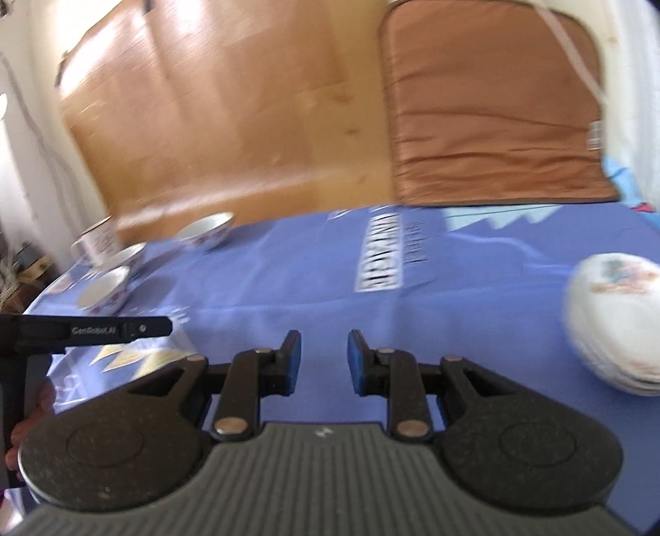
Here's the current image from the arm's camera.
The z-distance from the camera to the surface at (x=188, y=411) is 6 centimeters.
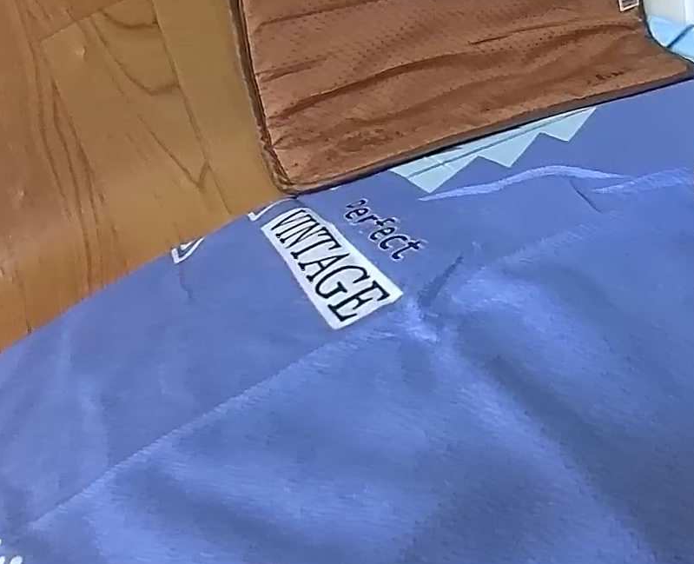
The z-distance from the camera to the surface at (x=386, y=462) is 20 centimeters.
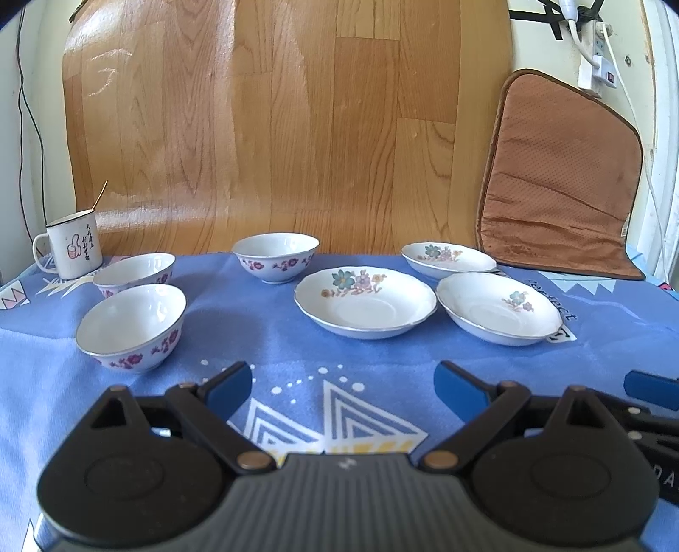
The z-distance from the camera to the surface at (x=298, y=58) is 35 centimeters.
